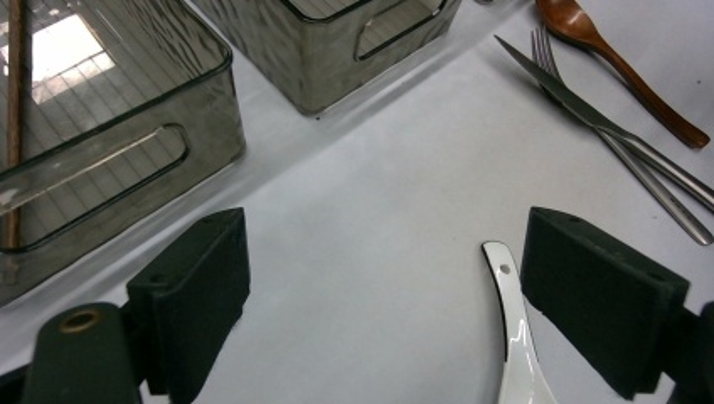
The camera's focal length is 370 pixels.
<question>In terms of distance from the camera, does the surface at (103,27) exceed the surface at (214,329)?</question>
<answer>Yes</answer>
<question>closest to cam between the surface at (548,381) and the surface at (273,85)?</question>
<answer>Closer: the surface at (548,381)</answer>
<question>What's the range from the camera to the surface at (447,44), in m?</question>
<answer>Depth: 0.286m.</answer>
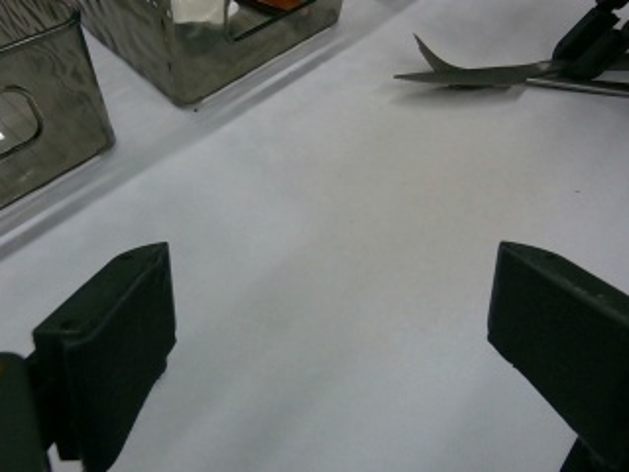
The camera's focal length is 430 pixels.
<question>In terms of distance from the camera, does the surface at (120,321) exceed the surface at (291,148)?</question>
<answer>No</answer>
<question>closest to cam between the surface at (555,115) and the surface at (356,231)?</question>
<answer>Closer: the surface at (356,231)</answer>
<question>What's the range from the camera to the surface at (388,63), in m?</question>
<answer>Depth: 0.304m.</answer>
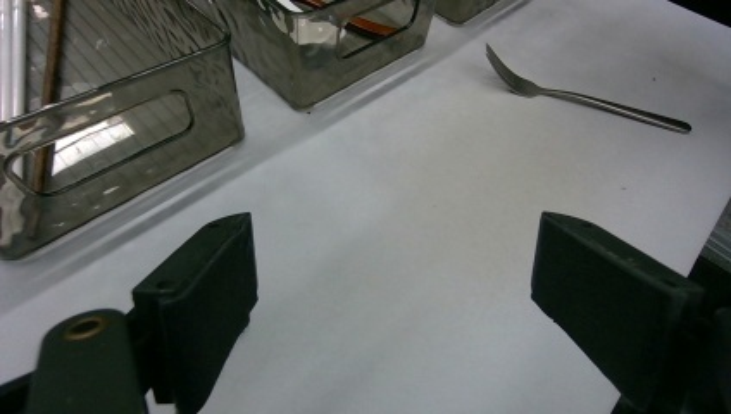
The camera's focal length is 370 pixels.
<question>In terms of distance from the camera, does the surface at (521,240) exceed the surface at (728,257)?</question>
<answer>No</answer>
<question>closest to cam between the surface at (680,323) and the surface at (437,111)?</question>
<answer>Closer: the surface at (680,323)</answer>
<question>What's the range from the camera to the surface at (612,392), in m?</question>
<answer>Depth: 0.194m.</answer>
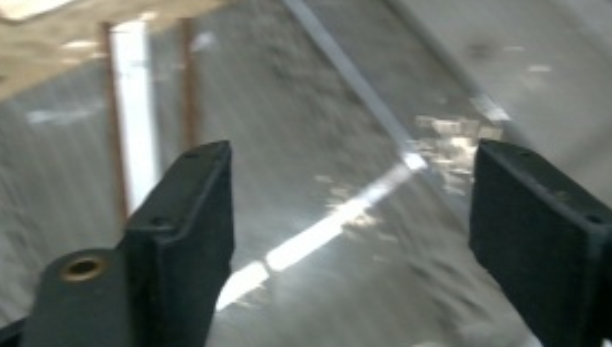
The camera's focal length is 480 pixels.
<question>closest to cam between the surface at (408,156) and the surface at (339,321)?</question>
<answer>Closer: the surface at (408,156)</answer>
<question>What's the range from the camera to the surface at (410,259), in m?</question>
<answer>Depth: 0.238m.</answer>
